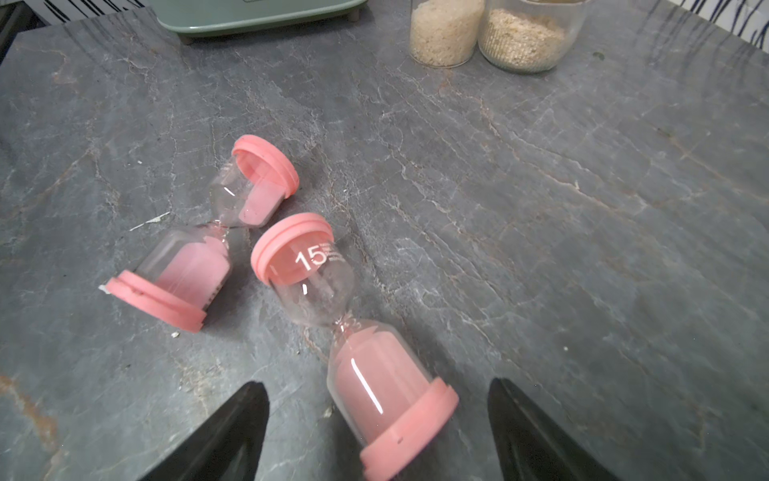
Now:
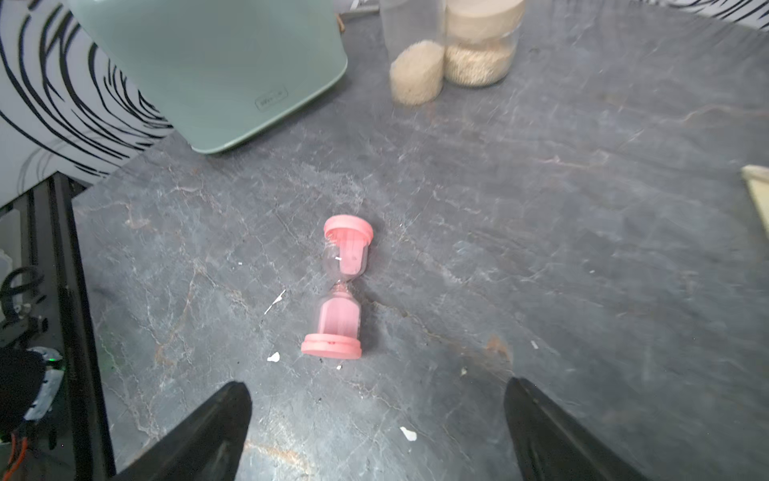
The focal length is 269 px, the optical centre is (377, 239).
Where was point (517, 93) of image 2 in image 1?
[557, 94]
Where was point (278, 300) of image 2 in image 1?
[154, 220]
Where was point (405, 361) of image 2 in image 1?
[259, 364]
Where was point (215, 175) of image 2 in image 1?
[172, 61]
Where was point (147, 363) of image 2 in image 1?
out of view
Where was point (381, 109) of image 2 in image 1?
[389, 56]
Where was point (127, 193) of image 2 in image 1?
[73, 45]
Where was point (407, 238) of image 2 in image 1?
[344, 209]
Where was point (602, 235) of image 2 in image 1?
[599, 306]
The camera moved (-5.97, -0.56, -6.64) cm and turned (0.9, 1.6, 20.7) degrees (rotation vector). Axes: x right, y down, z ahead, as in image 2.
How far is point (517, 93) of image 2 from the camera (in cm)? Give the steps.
Same point in image 1: (557, 94)
Lens distortion: small, but non-square pixels can throw off triangulation
Estimated depth ≈ 30.3 cm
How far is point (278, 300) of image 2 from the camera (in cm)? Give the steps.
Same point in image 1: (154, 220)
Lens distortion: small
Corrected for the turn = (154, 220) rotated by (-0.9, -1.6, -20.7) degrees = (150, 307)
Disparity in x = 150 - 278 = -128 px
Pixels from centre = 150 - 377 = -227 px
Depth = (focal length * move right - pixels from centre * move ahead) / disparity = (269 * (-5.97) - (-227) * (-6.64)) / (-128) = (-1605.93 - 1507.28) / (-128) = -3113.21 / (-128) = 24.3 cm
